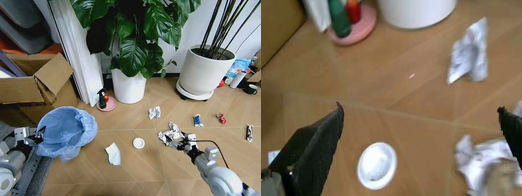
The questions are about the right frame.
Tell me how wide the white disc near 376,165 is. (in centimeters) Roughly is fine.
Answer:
about 9 cm
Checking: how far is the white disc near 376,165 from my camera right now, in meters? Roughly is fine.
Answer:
about 0.43 m
